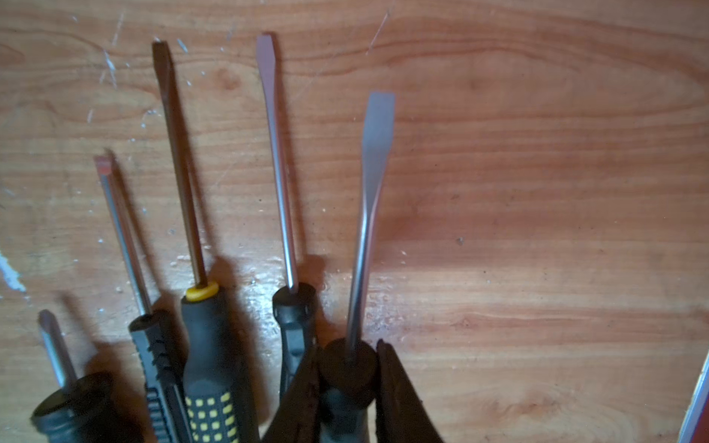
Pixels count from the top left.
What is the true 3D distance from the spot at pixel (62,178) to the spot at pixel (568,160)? 22.9 centimeters.
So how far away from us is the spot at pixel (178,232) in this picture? 11.6 centimeters.
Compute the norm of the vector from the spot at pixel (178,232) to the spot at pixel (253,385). 8.6 centimeters.
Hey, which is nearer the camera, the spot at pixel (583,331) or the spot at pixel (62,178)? The spot at pixel (62,178).
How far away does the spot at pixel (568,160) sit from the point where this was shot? 12.0 centimeters.
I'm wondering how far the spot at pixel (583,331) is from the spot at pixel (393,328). 10.7 centimeters.
